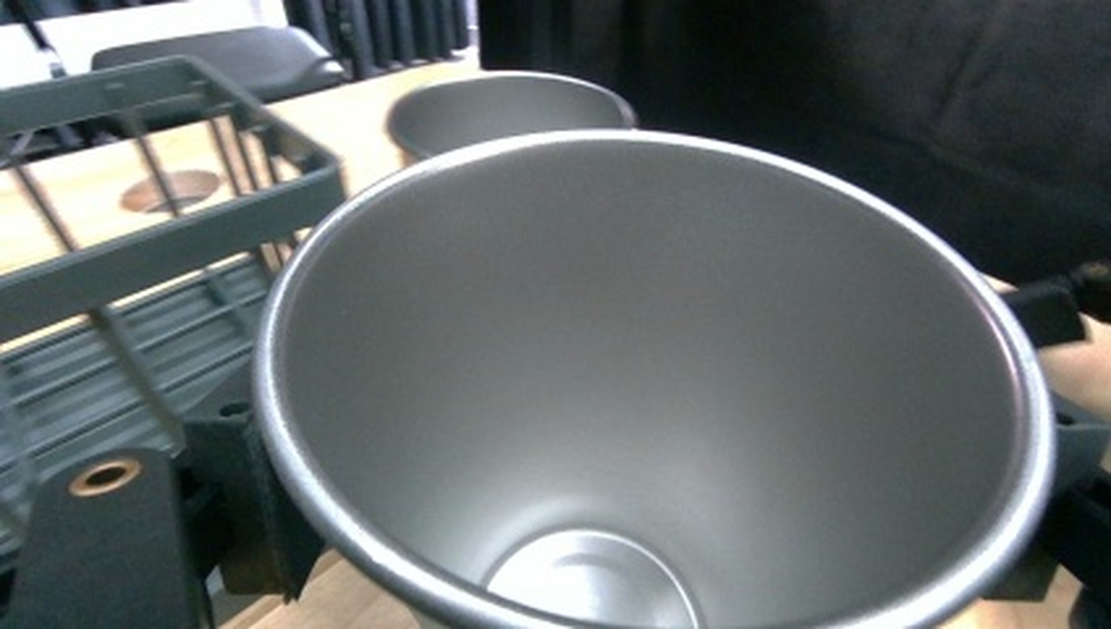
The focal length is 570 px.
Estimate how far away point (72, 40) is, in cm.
127.7
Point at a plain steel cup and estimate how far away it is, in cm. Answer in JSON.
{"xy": [459, 111], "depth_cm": 20.5}
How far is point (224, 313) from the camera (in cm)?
17.3
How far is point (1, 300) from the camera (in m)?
0.081
